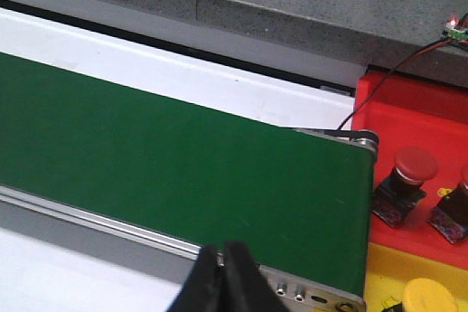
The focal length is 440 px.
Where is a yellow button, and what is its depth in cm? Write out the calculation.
Position in the image: (431, 307)
Edge pixels: (403, 305), (457, 305)
Span in the image = 457 − 403 = 54 px
Real span ≈ 3.6 cm
Depth = focal length × real span / span in the image = 440 × 3.6 / 54 = 29.3 cm
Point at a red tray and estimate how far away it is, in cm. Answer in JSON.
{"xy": [461, 125], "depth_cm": 54.3}
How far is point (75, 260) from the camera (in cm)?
38.9
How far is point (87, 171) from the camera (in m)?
0.368
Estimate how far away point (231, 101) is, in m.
0.546
